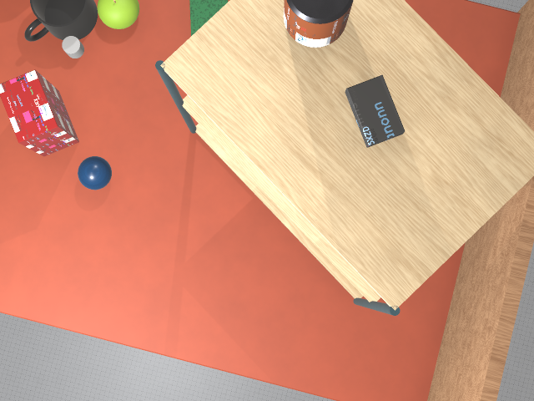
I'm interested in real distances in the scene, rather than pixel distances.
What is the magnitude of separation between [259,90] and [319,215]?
160 millimetres

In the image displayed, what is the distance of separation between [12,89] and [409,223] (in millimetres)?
665

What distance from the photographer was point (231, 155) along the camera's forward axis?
4.327 ft

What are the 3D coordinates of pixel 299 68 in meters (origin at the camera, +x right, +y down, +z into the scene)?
(0.037, -0.152, 1.095)

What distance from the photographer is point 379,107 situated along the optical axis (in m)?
1.067

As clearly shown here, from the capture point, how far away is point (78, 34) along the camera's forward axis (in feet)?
5.104

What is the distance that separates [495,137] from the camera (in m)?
1.087

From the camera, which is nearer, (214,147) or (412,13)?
(412,13)

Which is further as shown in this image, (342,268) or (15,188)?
(15,188)

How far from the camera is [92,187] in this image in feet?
4.996

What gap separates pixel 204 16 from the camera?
1560mm

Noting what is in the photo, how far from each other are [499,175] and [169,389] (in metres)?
1.487

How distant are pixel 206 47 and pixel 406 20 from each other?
9.24 inches

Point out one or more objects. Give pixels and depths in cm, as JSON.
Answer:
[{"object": "ball", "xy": [94, 173], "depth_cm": 150.9}, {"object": "box", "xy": [37, 114], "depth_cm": 141.0}]

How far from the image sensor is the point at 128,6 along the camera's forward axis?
1.527m

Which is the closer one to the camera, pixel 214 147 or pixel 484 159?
pixel 484 159

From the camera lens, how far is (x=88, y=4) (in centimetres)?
150.4

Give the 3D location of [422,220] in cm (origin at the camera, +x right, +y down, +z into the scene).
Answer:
(17.8, 2.3, 107.9)
